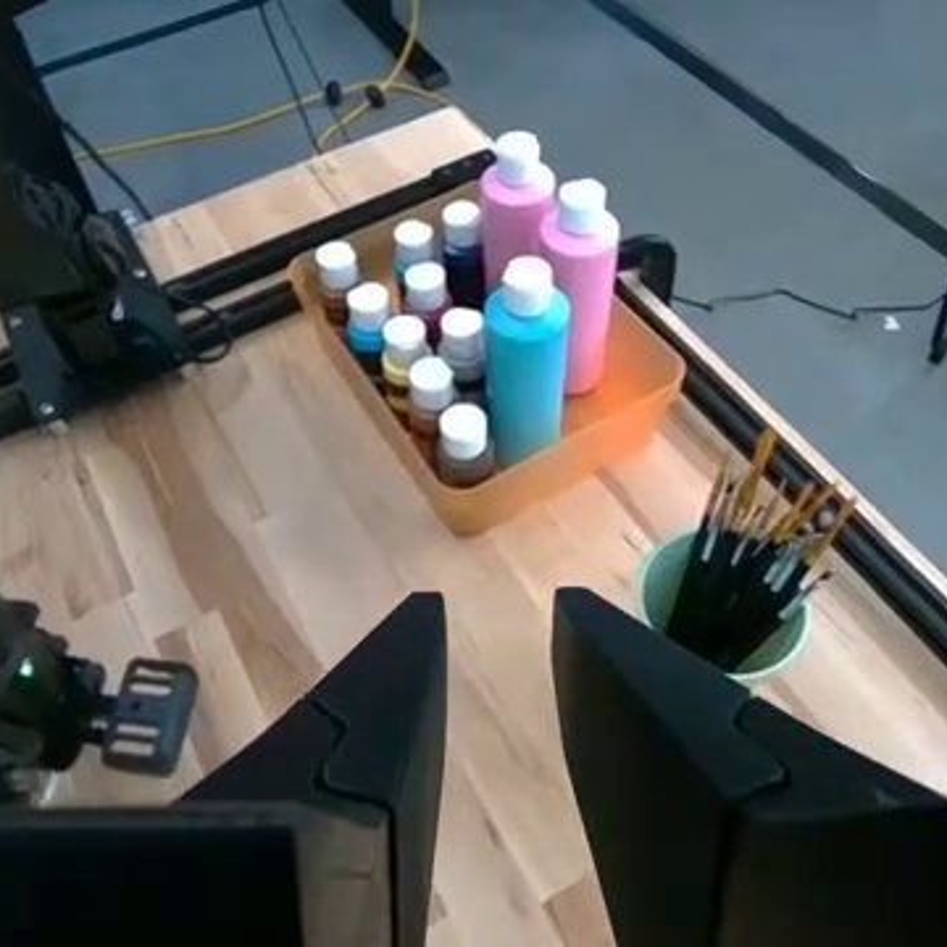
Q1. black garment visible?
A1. no

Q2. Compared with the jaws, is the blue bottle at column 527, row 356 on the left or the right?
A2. Right, I think.

